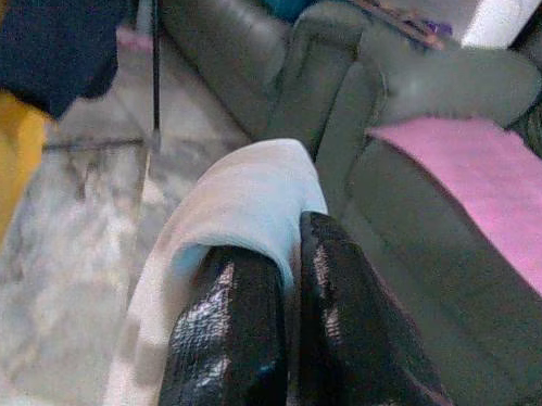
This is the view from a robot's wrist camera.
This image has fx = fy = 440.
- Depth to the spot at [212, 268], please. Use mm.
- 71 mm
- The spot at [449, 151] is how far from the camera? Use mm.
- 866 mm
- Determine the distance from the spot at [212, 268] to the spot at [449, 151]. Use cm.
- 87.8 cm
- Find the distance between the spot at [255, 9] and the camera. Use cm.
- 123.5 cm
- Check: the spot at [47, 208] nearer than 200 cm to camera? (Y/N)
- Y
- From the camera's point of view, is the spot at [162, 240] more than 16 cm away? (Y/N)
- N
